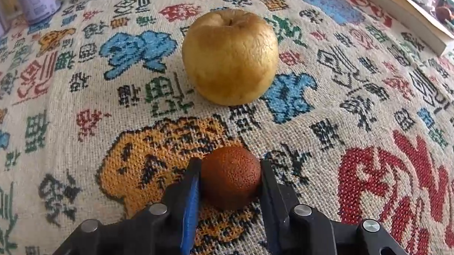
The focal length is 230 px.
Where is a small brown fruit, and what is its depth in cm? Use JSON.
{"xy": [230, 182], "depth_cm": 10.1}
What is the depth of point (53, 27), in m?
0.227
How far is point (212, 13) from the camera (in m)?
0.146
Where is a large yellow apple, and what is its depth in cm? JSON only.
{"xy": [230, 56], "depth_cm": 12.5}
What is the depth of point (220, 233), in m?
0.106
